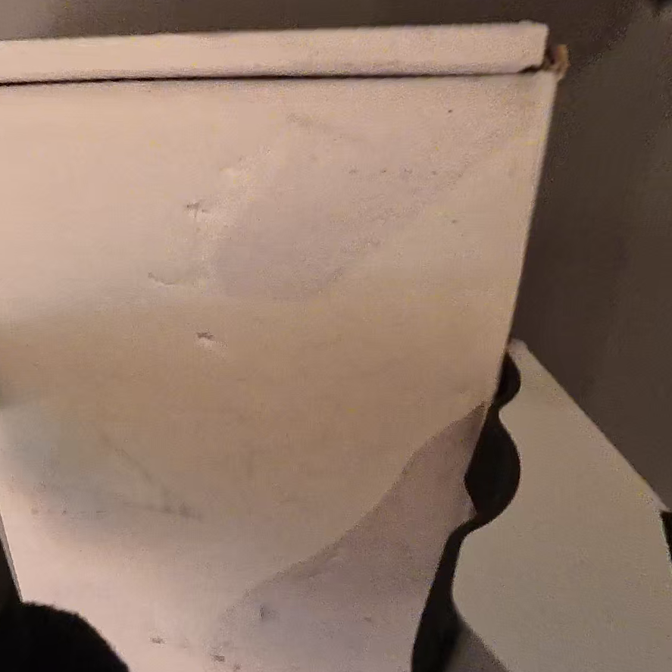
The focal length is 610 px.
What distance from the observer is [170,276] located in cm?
10.6

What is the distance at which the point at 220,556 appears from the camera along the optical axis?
0.131 meters

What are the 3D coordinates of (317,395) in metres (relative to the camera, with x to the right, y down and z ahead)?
(-0.005, 0.012, 0.116)

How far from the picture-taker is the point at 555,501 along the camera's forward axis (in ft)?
0.296

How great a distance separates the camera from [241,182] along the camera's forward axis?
101 mm

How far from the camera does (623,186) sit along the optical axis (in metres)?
0.176

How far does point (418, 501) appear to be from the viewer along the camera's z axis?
0.413 ft

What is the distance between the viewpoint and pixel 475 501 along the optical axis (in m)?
0.107

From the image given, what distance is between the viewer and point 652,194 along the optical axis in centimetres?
17.8

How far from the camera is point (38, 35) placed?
0.455ft

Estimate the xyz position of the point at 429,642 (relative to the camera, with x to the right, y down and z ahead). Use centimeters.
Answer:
(1.1, 3.8, 7.5)
